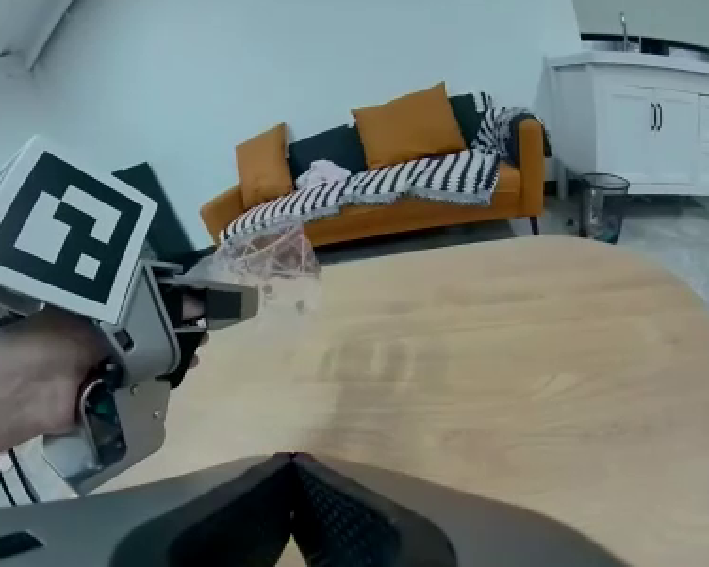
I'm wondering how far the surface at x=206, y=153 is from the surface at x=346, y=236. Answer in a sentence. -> The surface at x=346, y=236 and the surface at x=206, y=153 are 4.5 feet apart.
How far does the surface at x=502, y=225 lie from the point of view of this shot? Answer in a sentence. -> From the viewpoint of this photo, the surface at x=502, y=225 is 4.9 feet away.
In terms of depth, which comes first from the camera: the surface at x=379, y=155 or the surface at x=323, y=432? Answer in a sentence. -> Comparing the surface at x=379, y=155 with the surface at x=323, y=432, the nearer to the camera is the surface at x=323, y=432.
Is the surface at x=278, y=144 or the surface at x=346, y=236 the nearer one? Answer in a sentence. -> Comparing how far the surface at x=278, y=144 and the surface at x=346, y=236 are from the camera, the nearer is the surface at x=346, y=236.
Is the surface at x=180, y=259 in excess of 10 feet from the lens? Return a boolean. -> False
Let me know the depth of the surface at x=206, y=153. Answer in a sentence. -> The picture puts the surface at x=206, y=153 at a depth of 6.2 feet.
